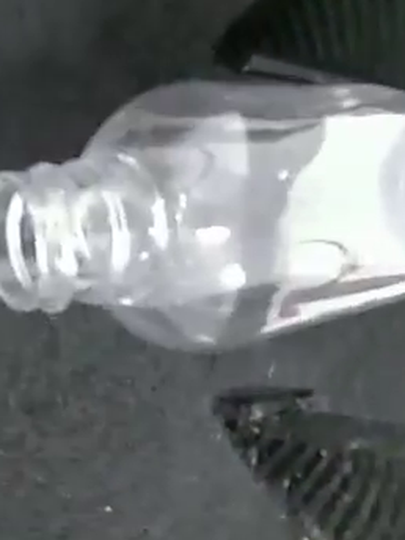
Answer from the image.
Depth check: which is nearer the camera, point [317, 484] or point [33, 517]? point [317, 484]
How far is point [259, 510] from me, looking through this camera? 0.170m
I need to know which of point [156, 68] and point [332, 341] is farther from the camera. point [332, 341]
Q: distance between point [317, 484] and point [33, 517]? 0.054m
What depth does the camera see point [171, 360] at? 0.141m
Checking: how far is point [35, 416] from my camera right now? 0.122m
